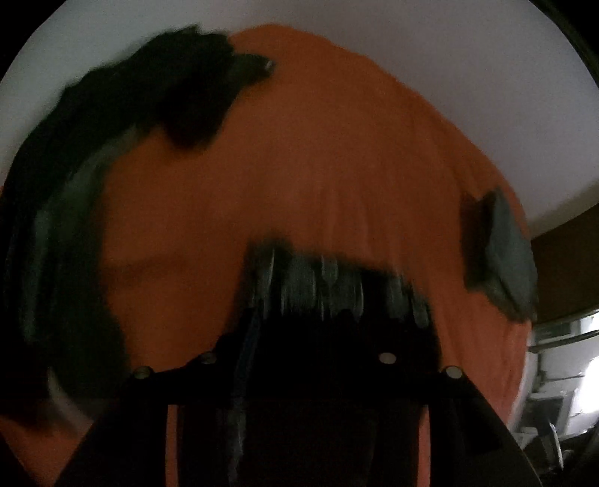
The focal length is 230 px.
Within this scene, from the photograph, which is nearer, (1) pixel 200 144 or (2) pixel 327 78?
(1) pixel 200 144

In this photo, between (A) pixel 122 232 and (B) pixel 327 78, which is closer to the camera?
(A) pixel 122 232

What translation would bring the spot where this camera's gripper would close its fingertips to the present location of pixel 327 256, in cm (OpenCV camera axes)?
(4.5, -3.1, 19.5)

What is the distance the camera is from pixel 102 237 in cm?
22.8

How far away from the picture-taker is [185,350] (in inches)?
9.21

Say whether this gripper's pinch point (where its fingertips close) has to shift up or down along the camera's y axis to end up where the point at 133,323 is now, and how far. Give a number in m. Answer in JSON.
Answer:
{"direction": "down", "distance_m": 0.050}

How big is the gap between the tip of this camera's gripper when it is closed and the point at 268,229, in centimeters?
19.5

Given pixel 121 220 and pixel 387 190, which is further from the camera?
pixel 387 190

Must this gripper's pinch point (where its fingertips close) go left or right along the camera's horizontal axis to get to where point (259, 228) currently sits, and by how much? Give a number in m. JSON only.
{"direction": "left", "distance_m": 0.049}

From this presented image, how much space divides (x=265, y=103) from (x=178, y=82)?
178mm

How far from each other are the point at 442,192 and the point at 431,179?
0.043m

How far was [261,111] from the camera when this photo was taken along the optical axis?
0.369 m

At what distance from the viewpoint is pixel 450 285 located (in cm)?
39.5

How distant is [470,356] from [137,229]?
671mm

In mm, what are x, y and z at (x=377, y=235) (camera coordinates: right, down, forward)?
(136, -31, 367)

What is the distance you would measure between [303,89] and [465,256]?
1.764ft

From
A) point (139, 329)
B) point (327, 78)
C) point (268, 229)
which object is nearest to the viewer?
point (139, 329)

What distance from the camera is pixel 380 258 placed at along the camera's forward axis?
35.6cm

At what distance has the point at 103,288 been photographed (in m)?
0.215

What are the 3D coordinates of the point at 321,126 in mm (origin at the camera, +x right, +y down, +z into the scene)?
(51, -250, 401)

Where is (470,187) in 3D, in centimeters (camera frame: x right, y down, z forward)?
(52.8, -20.2, 52.8)

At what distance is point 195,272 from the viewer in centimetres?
26.5

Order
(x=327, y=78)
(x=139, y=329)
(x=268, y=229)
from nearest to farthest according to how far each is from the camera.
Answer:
(x=139, y=329), (x=268, y=229), (x=327, y=78)

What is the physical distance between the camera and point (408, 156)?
45.8 cm

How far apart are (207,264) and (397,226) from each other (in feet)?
1.056

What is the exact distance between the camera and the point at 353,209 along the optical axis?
0.365 m

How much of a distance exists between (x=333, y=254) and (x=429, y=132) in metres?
0.542
